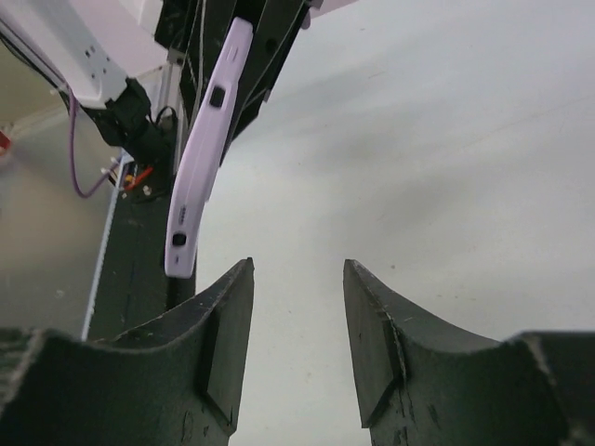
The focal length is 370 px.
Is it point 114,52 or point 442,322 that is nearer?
point 442,322

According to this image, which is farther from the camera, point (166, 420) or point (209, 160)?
point (209, 160)

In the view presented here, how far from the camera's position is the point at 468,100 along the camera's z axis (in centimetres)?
49.8

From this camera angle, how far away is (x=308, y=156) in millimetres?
538

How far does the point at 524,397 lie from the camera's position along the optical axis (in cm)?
3.5

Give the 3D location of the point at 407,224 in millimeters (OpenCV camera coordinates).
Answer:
(124, -1, 426)

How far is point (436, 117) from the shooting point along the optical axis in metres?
0.500

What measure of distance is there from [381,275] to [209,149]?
0.303 metres

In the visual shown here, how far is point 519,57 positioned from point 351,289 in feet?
1.804

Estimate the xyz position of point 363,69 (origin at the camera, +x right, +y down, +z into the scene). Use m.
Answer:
(0.104, -0.261, 0.606)

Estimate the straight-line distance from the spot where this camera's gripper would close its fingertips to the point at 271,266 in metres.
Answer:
0.310

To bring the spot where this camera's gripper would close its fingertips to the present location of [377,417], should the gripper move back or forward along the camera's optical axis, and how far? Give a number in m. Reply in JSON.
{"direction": "back", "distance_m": 0.061}

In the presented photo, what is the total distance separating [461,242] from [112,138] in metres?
0.514

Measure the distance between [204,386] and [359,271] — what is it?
0.068m

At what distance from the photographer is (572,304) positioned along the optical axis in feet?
1.079

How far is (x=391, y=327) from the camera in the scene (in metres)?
0.080

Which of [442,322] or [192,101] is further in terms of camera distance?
[192,101]

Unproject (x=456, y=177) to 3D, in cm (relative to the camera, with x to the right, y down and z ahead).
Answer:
(18.7, -5.8, 43.9)

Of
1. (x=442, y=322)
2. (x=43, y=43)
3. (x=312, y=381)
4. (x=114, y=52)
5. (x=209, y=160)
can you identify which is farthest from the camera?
(x=114, y=52)

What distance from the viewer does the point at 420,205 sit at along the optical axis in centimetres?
43.3

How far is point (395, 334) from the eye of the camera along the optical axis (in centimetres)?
7.7

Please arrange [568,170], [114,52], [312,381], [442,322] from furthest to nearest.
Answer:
[114,52] → [568,170] → [312,381] → [442,322]

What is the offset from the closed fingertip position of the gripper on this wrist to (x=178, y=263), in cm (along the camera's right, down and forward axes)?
(-5.4, 0.1, 1.5)

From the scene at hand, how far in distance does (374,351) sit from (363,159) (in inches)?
17.07

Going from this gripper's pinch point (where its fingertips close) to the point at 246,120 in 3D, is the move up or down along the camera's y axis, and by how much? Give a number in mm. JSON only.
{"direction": "up", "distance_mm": 96}

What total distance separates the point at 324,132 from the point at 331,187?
4.33 inches

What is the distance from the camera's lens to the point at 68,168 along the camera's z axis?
29.00 inches
